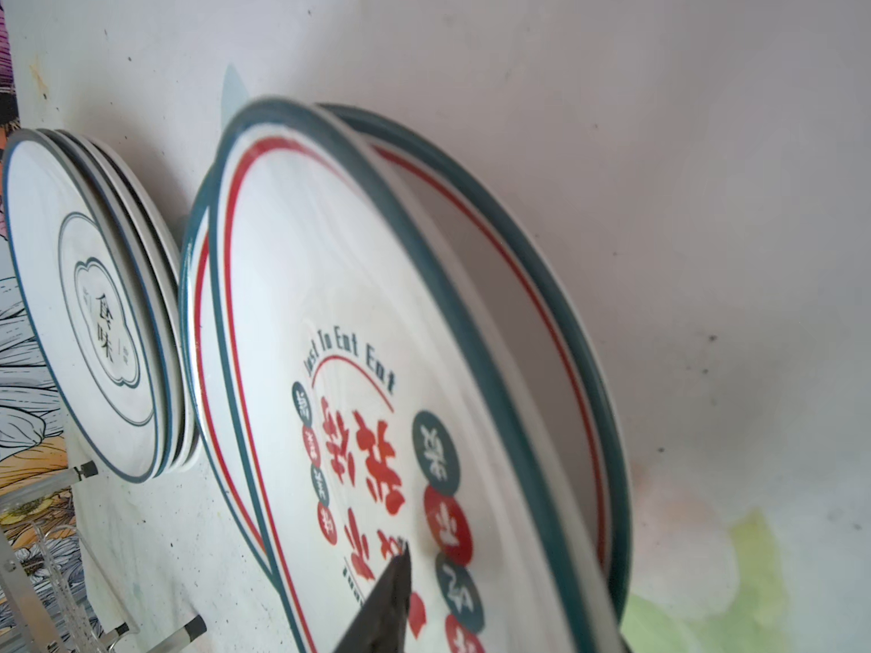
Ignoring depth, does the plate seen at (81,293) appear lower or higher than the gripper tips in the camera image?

higher

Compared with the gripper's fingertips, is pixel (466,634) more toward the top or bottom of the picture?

bottom

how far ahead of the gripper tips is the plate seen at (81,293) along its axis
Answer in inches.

7

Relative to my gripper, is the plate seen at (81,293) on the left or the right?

left

